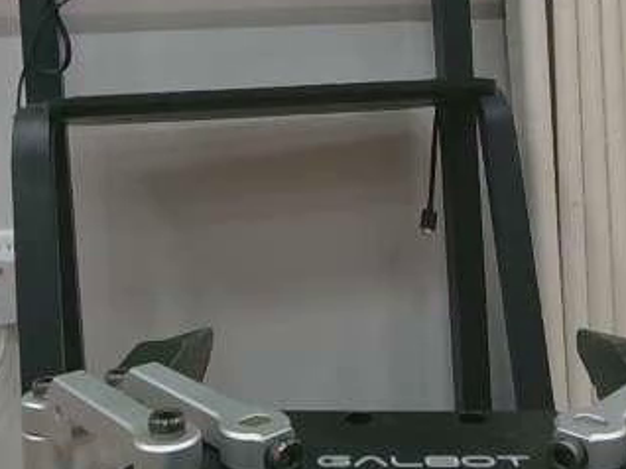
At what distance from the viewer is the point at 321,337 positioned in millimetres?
1123

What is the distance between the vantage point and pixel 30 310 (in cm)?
78.1

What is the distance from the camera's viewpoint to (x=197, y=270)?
108.4 centimetres

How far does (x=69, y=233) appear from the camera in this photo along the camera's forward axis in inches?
37.28

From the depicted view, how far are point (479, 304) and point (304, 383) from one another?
0.279m

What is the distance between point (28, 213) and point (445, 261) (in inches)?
23.50

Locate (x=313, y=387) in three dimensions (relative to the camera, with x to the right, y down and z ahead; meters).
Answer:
(0.003, 0.217, 1.129)

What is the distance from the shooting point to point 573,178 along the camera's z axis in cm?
99.8

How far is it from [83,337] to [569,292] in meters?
0.655

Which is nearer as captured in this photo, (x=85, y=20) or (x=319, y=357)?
(x=85, y=20)

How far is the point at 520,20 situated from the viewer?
0.990m

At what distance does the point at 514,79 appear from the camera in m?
1.032

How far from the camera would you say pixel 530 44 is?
98.2 cm

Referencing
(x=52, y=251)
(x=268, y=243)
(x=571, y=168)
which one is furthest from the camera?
(x=268, y=243)

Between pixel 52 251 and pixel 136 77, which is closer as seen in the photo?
pixel 52 251

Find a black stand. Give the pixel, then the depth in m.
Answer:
(260, 103), 0.784 m

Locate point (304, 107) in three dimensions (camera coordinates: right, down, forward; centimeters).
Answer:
(-0.9, -13.6, 81.4)

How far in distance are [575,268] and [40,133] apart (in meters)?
0.679
